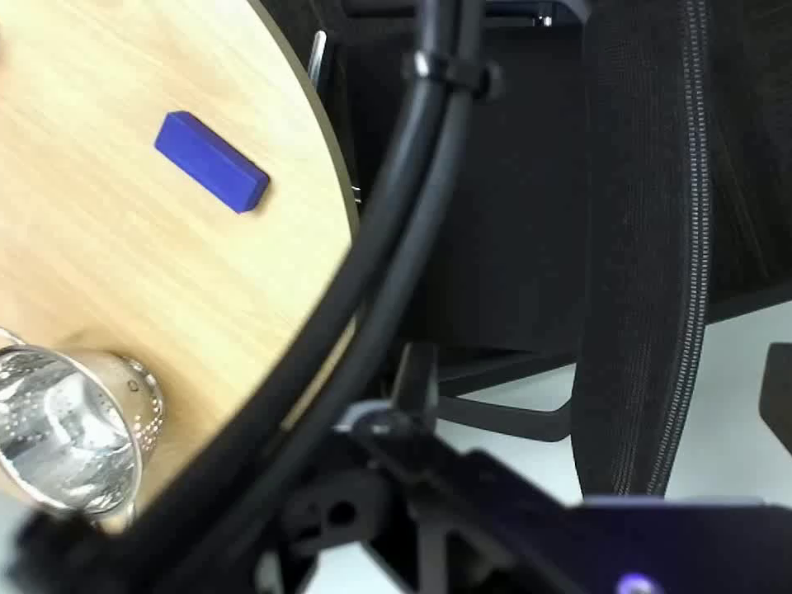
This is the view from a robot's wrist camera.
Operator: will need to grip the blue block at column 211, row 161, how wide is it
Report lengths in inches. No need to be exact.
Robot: 2 inches
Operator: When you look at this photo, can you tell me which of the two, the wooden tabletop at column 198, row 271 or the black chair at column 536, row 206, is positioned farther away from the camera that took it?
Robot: the black chair
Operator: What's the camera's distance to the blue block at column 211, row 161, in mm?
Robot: 668 millimeters
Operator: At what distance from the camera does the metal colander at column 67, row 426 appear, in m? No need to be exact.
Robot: 0.82 meters
